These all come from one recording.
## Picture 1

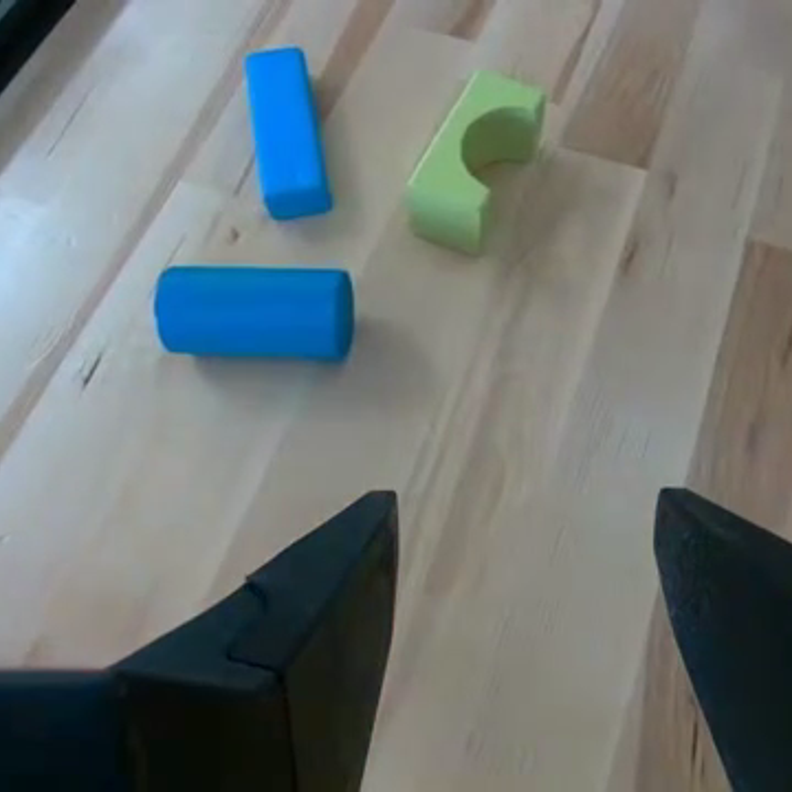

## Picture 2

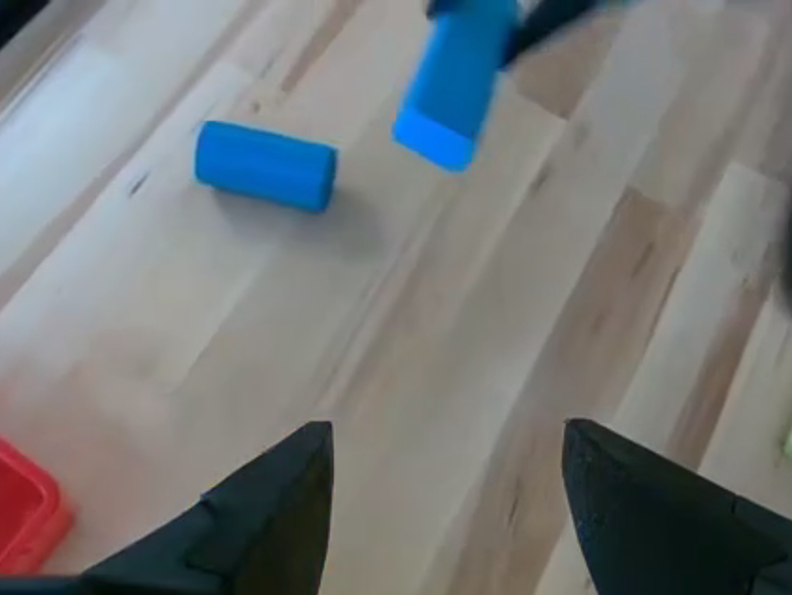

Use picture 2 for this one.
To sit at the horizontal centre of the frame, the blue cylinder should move right.
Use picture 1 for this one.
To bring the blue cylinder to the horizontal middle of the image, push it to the right.
